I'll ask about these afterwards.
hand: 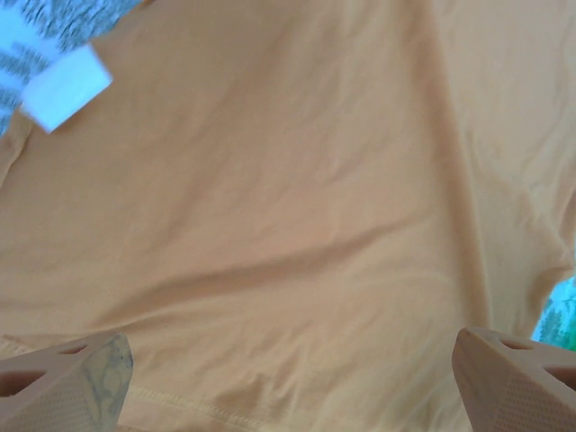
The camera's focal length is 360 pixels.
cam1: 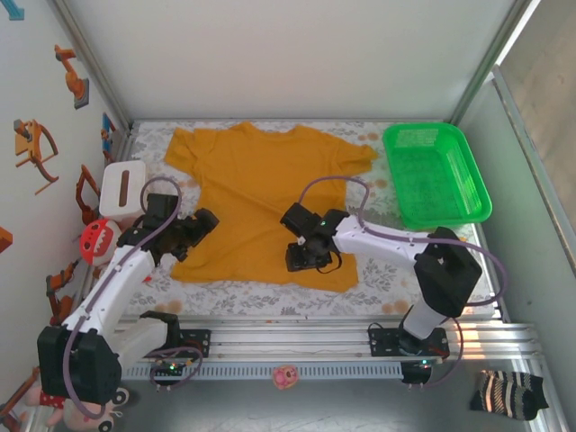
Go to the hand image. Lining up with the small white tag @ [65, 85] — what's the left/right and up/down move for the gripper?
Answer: left: 8.8 cm, up: 5.9 cm
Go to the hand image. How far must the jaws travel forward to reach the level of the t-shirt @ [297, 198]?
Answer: ~12.8 cm
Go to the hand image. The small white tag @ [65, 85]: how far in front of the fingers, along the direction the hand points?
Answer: ~7.4 cm
